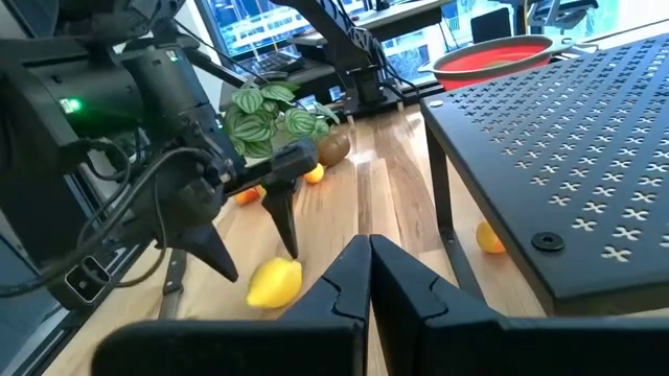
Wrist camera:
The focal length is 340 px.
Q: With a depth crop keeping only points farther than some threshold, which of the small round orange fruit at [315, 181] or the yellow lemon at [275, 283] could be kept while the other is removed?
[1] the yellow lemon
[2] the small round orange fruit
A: [2]
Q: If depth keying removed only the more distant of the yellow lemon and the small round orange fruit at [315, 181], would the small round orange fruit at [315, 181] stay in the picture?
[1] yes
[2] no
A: [2]
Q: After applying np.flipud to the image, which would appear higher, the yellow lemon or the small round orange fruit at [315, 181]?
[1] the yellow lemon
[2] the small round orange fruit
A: [1]
